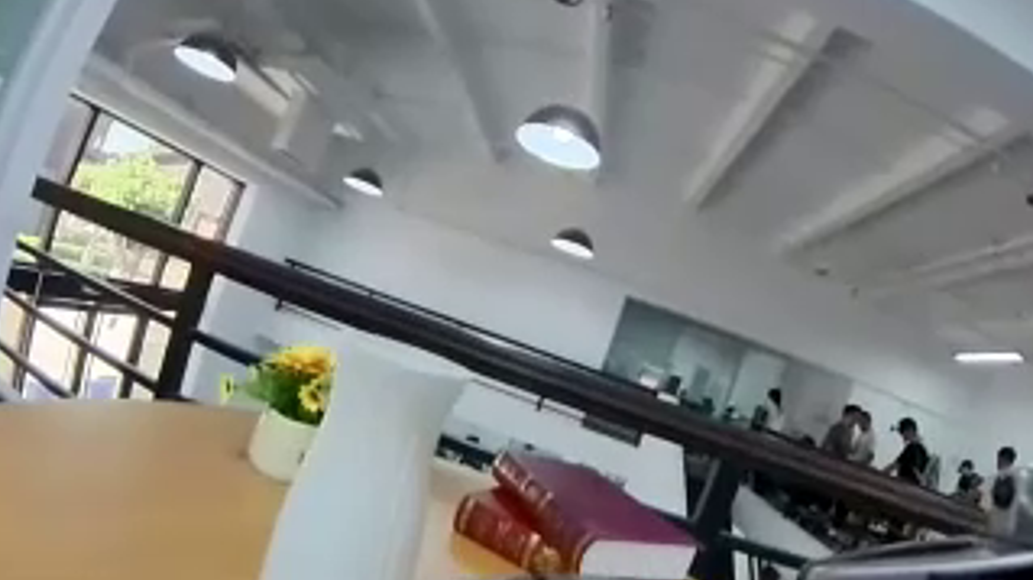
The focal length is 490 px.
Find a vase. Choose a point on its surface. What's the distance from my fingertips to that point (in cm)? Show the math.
Where the fingertips would meet: pixel (562, 572), depth ≈ 11.0 cm
Vase: pixel (344, 494), depth ≈ 23.4 cm
Forward = object depth − fingertip depth = 23.4 − 11.0 = 12.4 cm
Right of the fingertips ≈ -10.1 cm
Down from the fingertips ≈ 2.1 cm
Total distance = √(forward² + right² + down²) = √(12.4² + (-10.1)² + 2.1²) = 16.1 cm
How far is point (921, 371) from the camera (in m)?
5.53
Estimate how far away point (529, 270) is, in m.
5.95
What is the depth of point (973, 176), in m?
3.03
